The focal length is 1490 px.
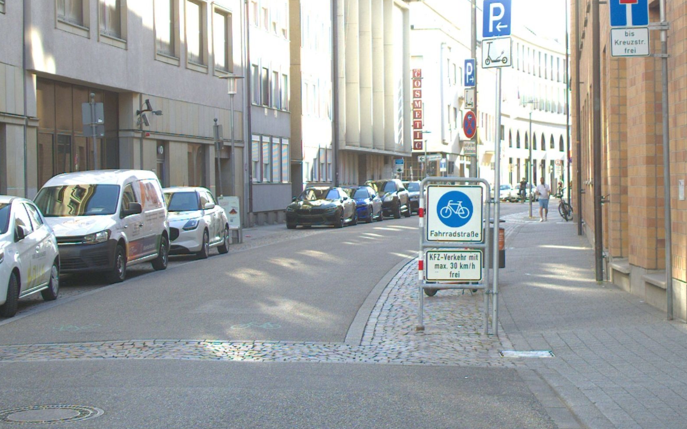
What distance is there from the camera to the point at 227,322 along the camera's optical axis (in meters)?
16.3

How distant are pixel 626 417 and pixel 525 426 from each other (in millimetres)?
752

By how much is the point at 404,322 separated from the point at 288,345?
258cm

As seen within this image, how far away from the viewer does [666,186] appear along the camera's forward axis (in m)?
18.0

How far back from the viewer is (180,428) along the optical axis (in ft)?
30.1

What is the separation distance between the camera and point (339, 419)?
965cm

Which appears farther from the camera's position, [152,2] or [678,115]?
[152,2]

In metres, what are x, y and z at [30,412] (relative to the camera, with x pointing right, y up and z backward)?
(-2.08, -1.31, -9.95)

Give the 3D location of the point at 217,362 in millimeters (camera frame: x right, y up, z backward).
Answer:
(-1072, -1252, -12737)

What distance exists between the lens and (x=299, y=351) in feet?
45.4

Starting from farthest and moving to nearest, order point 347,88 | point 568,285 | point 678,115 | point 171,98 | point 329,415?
1. point 347,88
2. point 171,98
3. point 568,285
4. point 678,115
5. point 329,415

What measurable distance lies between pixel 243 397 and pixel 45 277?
9180mm

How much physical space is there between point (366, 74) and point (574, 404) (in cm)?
6036

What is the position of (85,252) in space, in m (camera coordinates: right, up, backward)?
(-3.97, -0.58, -22.93)

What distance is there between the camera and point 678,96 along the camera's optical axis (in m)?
18.1

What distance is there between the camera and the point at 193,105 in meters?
42.7

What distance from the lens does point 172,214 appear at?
86.9ft

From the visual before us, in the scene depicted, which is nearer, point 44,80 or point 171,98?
point 44,80

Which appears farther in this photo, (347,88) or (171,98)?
(347,88)

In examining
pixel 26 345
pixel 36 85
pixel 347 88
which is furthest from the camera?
pixel 347 88

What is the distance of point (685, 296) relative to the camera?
16064mm

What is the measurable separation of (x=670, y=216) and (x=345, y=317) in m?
4.22

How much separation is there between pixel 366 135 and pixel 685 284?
54564mm
